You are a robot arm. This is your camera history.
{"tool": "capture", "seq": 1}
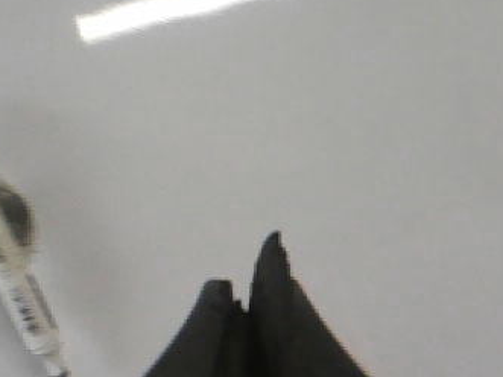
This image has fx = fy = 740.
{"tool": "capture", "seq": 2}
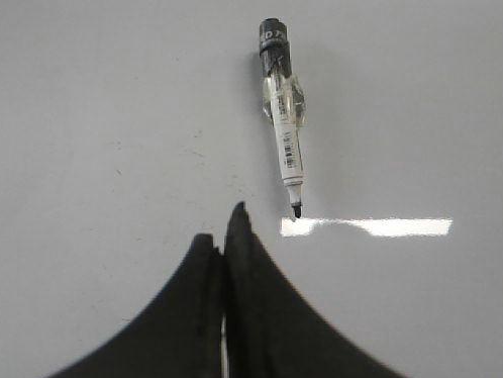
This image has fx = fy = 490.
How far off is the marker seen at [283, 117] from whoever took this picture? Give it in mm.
329 millimeters
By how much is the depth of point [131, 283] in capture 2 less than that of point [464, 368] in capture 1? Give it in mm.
103 millimeters
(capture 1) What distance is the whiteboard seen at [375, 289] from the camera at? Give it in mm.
415 millimeters
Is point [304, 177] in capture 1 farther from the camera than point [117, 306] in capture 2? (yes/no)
yes
